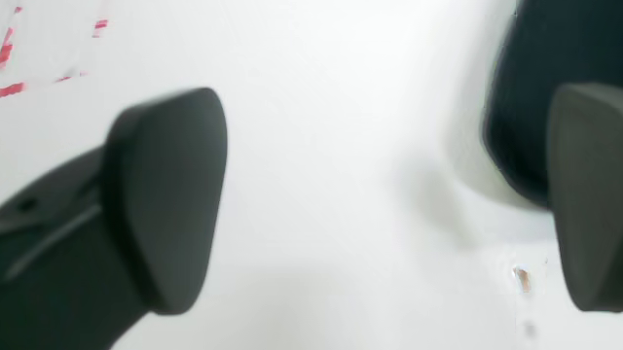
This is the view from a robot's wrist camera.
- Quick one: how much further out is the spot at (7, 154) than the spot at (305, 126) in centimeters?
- 8.5 cm
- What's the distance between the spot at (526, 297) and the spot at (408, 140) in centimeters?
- 8.1 cm
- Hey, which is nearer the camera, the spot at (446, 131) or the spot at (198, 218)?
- the spot at (198, 218)
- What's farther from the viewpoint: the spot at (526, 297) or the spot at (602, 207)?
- the spot at (526, 297)
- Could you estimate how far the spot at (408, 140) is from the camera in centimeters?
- 21.9 cm
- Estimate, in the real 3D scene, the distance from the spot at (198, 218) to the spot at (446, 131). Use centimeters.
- 13.7 cm
